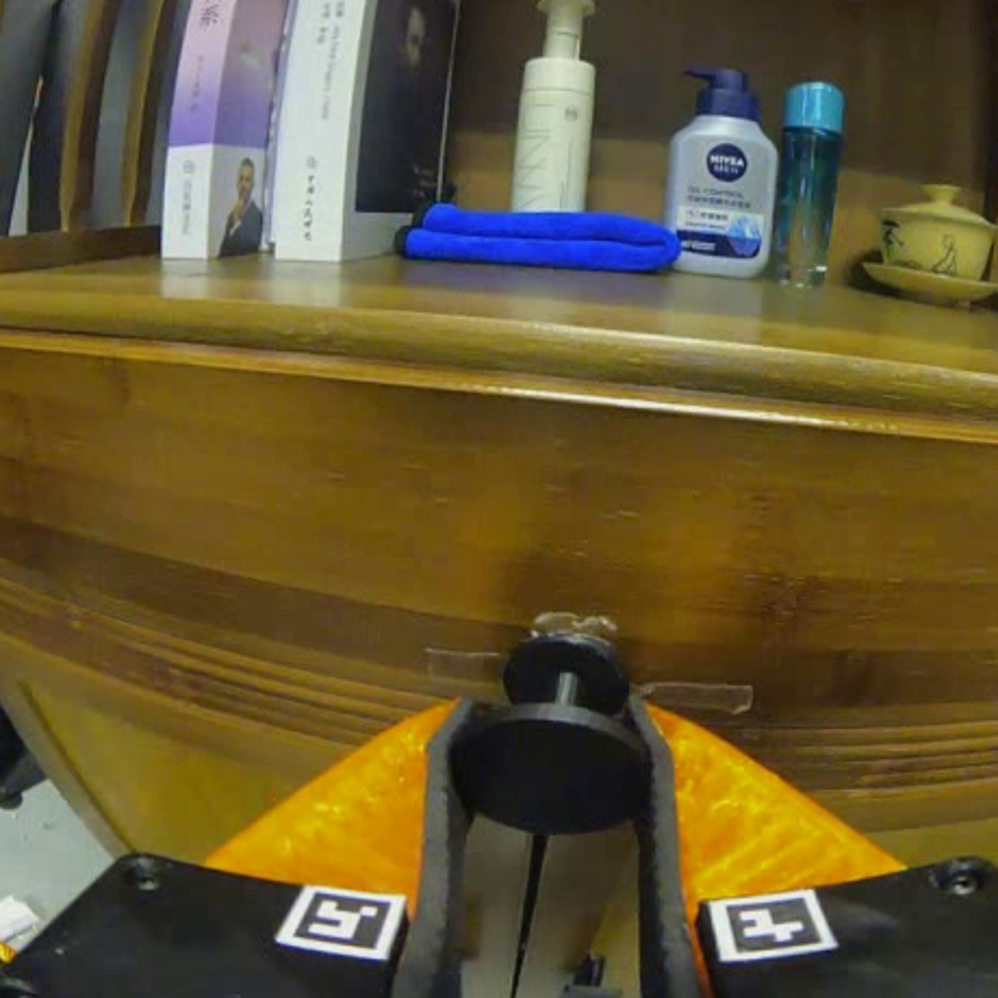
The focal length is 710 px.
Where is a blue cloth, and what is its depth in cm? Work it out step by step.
Pixel: (597, 241)
Endpoints: (409, 229), (678, 246)
Span in the image = √((678 - 409)² + (246 - 229)²) = 270 px
Actual span ≈ 13.5 cm
Distance from the camera = focal length × actual span / span in the image = 710 × 13.5 / 270 = 35.5 cm
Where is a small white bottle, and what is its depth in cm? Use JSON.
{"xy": [721, 148], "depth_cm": 35.8}
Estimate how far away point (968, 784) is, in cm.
16.2
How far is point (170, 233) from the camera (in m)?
0.300
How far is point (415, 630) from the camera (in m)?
0.157
